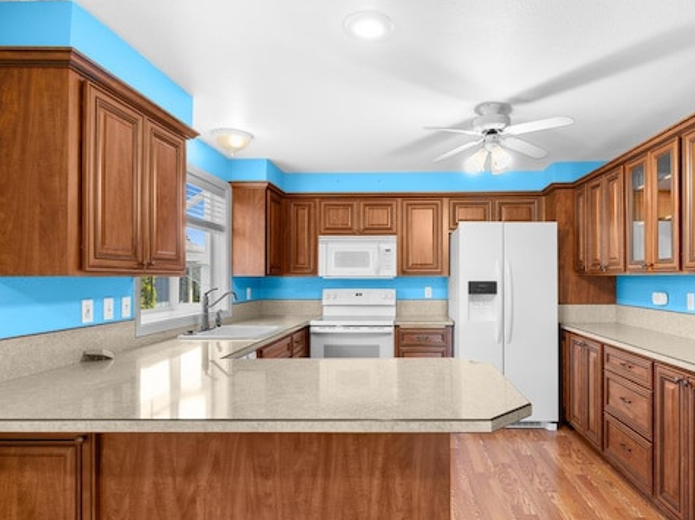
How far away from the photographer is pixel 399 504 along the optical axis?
1535mm

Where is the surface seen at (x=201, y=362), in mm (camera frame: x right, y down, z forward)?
(-675, 479, 2277)

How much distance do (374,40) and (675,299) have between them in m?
2.90

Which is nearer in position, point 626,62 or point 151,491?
point 151,491

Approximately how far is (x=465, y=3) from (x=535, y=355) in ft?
10.3

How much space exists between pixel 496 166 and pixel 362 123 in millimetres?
987

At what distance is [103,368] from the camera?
216cm

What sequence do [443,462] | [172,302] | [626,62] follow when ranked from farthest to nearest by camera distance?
[172,302]
[626,62]
[443,462]

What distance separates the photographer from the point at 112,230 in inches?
79.7

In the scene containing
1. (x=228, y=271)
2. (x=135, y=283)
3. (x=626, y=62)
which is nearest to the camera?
(x=626, y=62)

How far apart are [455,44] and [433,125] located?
1.17 meters

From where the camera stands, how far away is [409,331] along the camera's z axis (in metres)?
4.47

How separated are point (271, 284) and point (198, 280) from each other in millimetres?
1096

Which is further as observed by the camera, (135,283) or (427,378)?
(135,283)

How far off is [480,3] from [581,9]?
1.35 feet

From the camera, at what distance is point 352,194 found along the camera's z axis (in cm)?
487

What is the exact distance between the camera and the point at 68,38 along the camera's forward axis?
1869mm

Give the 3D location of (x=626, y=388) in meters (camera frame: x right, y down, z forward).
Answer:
(1.80, 0.83, 2.90)

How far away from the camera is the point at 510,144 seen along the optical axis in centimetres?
298

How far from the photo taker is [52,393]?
1.69 metres

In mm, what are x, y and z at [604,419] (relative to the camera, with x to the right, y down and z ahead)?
(1850, 1145, 3244)

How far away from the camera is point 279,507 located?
5.16 ft
